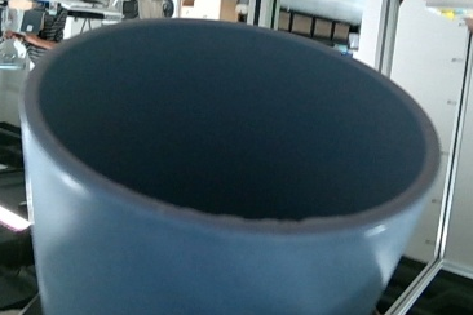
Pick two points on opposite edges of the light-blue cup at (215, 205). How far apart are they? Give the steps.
Physical size ≈ 8.5 cm
Edge pixels: (30, 205), (420, 205)
Size in the image = 420 − 30 = 390 px
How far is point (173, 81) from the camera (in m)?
0.149
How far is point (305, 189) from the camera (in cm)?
16.8
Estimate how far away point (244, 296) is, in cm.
9.6
